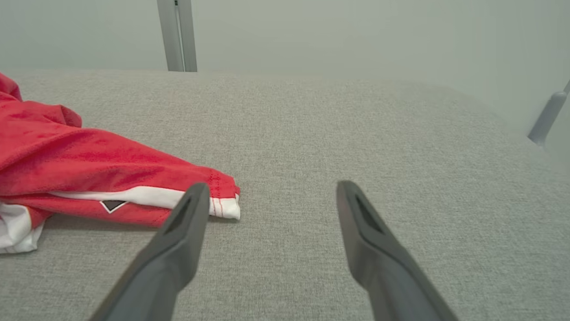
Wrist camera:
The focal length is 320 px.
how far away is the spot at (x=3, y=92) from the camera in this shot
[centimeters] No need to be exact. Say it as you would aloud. Twenty-two centimetres.
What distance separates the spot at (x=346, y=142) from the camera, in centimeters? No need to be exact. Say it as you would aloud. Thirty-two centimetres.
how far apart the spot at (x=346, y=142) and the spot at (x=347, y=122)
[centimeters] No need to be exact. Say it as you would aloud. Five centimetres.
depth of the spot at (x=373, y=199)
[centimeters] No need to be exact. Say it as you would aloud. Twenty-six centimetres.
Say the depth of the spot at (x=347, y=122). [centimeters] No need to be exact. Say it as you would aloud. Thirty-six centimetres.
